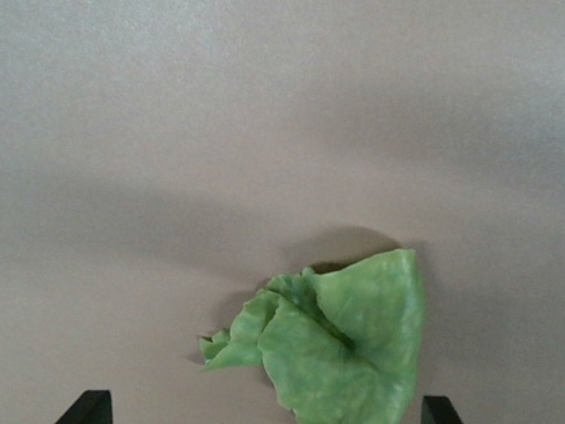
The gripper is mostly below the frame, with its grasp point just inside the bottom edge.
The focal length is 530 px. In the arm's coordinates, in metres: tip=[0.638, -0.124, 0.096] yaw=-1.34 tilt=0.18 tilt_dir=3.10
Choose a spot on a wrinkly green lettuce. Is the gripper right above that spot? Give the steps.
Wrinkly green lettuce: at (333, 337)
Spot straight below the gripper: (288, 307)
Offset right in the picture ≈ 0.021 m
Offset up in the picture ≈ -0.015 m
Picture right, in the arm's axes = (cos(yaw), sin(yaw)) = (cos(-1.34), sin(-1.34)) = (0.229, -0.973)
Picture up, in the arm's axes = (-sin(yaw), cos(yaw)) = (0.973, 0.229)
Move = offset right * picture right + offset up * picture up = 0.021 * (0.229, -0.973) + (-0.015) * (0.973, 0.229) = (-0.010, -0.024) m
New position = tip + move = (0.638, -0.124) + (-0.010, -0.024) = (0.628, -0.148) m
Distance to move = sqrt((-0.010)^2 + (-0.024)^2) = 0.026 m
Lined up (within 0.02 m)? 0.026 >= 0.02, so no
